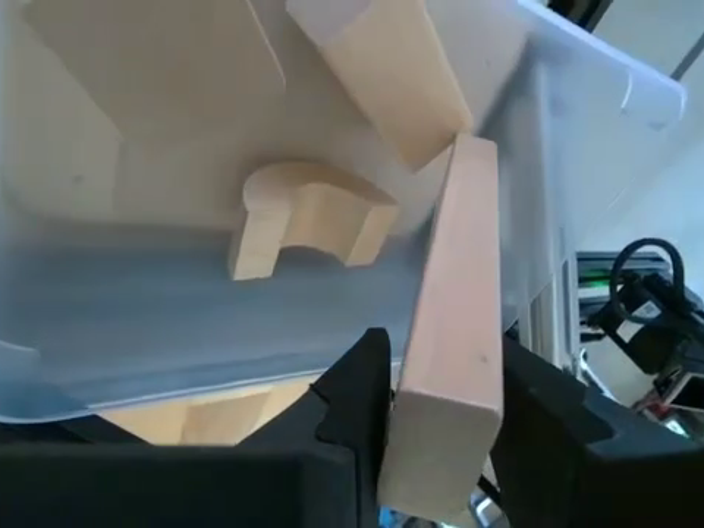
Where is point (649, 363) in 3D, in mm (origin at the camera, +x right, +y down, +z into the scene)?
(244, 81, 372)

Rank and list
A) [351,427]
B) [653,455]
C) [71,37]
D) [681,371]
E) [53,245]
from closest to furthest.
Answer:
1. [653,455]
2. [351,427]
3. [71,37]
4. [53,245]
5. [681,371]

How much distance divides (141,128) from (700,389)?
40.8cm

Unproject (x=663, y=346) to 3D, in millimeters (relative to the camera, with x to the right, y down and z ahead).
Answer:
(251, 67, 363)

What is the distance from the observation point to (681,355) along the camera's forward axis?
34.3 cm

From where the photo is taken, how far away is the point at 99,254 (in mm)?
162

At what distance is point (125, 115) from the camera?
134 millimetres

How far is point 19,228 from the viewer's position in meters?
0.148

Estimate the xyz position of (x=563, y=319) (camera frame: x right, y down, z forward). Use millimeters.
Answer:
(99, 26, 216)

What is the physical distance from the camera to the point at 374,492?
7.8 cm

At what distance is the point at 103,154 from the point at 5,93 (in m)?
0.025

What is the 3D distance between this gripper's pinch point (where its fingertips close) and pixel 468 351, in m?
0.038

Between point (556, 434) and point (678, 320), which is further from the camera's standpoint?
point (678, 320)

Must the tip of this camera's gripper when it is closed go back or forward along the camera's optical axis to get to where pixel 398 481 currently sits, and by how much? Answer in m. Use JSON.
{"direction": "back", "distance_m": 0.036}

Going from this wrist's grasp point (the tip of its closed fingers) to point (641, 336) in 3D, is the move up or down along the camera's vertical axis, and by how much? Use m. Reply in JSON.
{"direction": "down", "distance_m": 0.040}

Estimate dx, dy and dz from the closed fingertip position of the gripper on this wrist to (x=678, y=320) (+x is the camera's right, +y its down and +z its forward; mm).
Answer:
(244, 25, 253)

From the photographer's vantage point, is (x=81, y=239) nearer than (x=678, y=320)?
Yes

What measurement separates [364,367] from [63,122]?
0.360ft

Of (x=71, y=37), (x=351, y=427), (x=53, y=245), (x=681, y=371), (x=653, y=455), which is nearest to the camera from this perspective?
(x=653, y=455)

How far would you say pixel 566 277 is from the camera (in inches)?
8.42

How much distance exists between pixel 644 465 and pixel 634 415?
0.079 ft

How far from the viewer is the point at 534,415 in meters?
0.067

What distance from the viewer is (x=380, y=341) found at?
9.6 centimetres

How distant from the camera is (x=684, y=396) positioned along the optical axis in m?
0.351

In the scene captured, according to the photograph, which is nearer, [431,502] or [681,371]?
[431,502]
